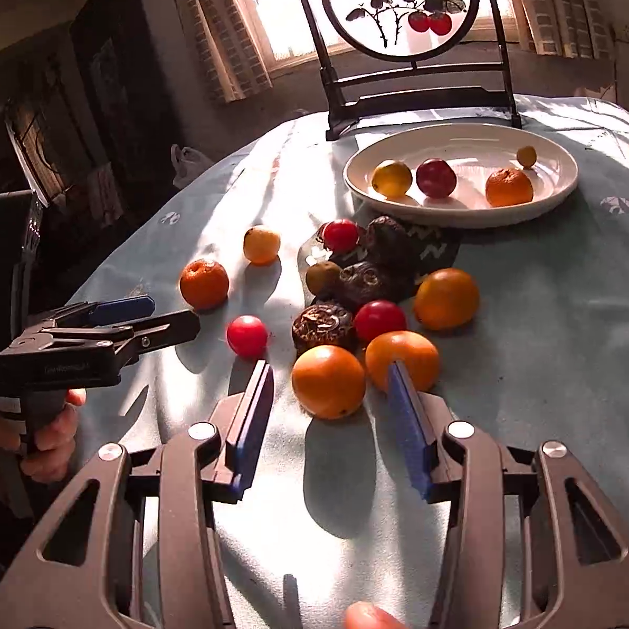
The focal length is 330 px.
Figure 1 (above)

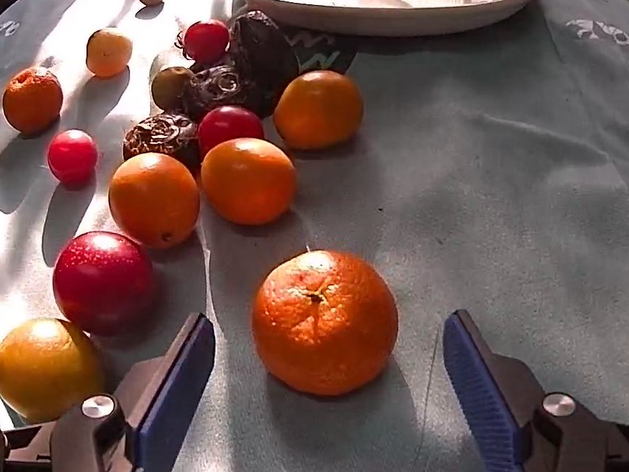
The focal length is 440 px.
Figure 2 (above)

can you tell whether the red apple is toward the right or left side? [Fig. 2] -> left
